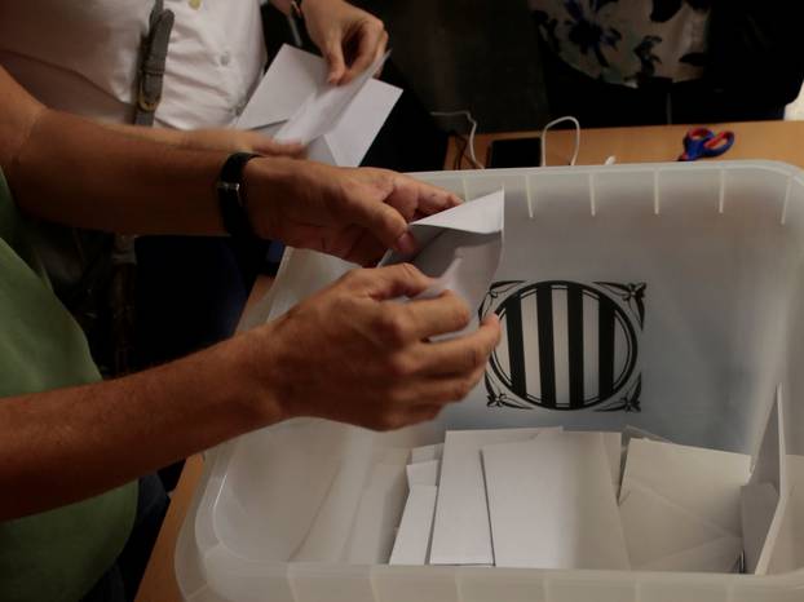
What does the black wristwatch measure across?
2 centimetres.
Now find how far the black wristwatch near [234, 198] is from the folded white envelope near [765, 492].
51 centimetres.
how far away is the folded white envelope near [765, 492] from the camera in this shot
98 centimetres.
